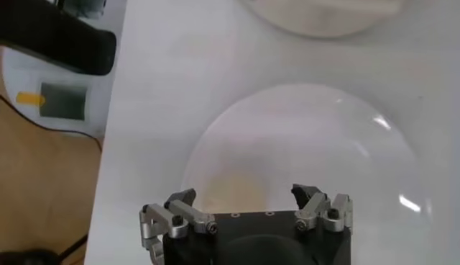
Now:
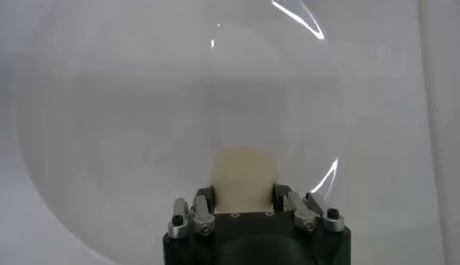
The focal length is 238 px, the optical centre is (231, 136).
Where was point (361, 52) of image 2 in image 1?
[445, 164]
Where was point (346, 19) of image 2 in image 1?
[431, 132]
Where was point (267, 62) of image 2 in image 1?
[348, 170]
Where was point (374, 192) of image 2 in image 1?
out of view
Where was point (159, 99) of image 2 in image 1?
[259, 194]
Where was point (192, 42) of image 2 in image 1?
[290, 151]
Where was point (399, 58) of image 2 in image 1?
out of view
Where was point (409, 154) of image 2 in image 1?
out of view
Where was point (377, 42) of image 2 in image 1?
out of view
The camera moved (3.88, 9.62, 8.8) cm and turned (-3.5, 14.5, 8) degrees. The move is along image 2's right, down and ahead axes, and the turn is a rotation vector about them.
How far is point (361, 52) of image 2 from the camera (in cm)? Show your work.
In image 1: (445, 164)
Lens distortion: small
Without the rotation = (445, 164) rotated by (3.5, -14.5, -8) degrees = (355, 125)
Parallax in y = 125 − 52 = 73 px
Pixels from centre = 125 − 136 = -11 px
Depth = (focal length × move down − pixels from centre × move ahead) ÷ parallax = (238 × 9.62 − (-11) × 8.8) ÷ 73 = (2289.56 − (-96.8)) ÷ 73 = 2386.36 ÷ 73 = 32.7 cm
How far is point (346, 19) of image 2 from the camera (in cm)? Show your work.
In image 1: (431, 132)
Lens distortion: small
Without the rotation = (431, 132) rotated by (3.5, -14.5, -8) degrees = (343, 99)
Parallax in y = 99 − 19 = 80 px
Pixels from centre = 99 − 136 = -37 px
Depth = (focal length × move down − pixels from centre × move ahead) ÷ parallax = (238 × 9.62 − (-37) × 8.8) ÷ 80 = (2289.56 − (-325.6)) ÷ 80 = 2615.16 ÷ 80 = 32.7 cm
